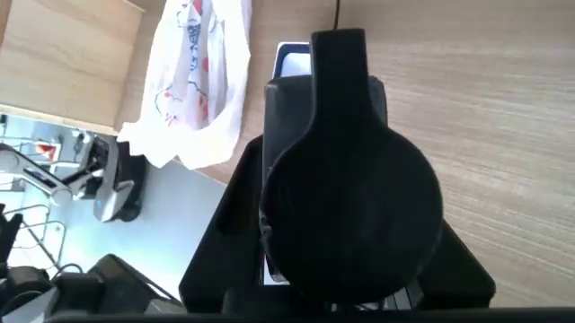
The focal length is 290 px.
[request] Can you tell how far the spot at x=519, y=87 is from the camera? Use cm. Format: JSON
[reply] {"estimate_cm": 29.9}
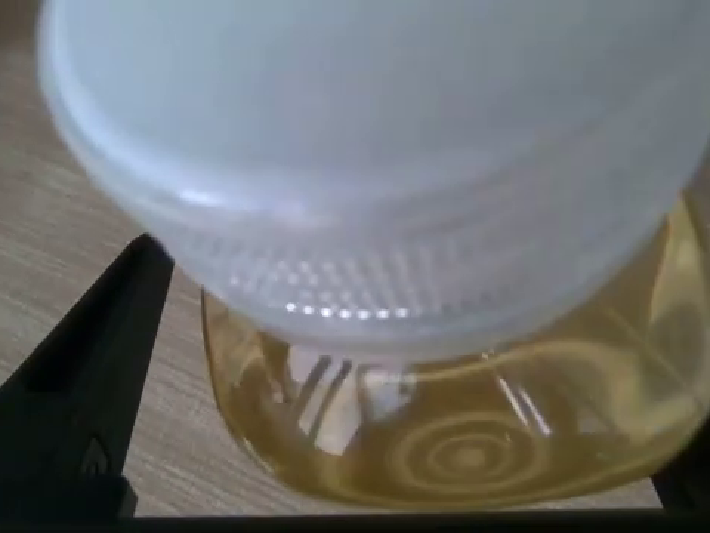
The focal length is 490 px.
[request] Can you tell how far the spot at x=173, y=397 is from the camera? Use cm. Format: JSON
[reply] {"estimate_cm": 20.1}
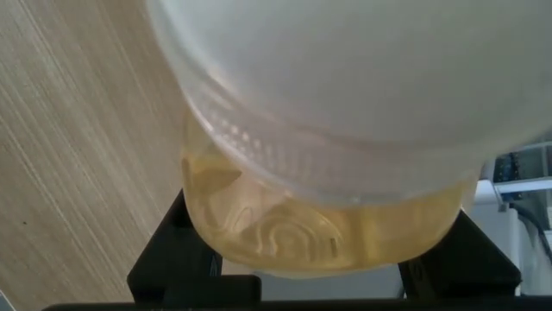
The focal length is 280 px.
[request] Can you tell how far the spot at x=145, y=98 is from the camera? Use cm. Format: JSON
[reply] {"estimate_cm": 36.9}
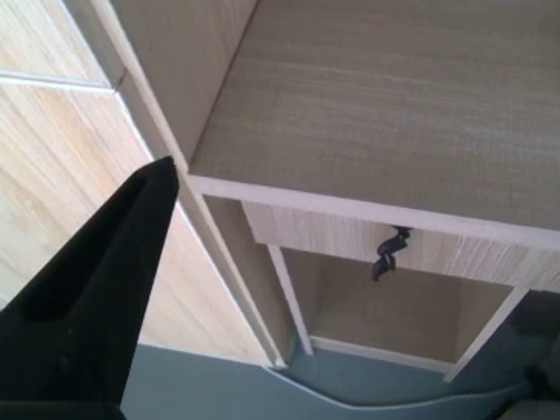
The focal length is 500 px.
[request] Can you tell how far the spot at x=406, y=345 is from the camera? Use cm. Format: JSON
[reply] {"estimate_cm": 89.8}
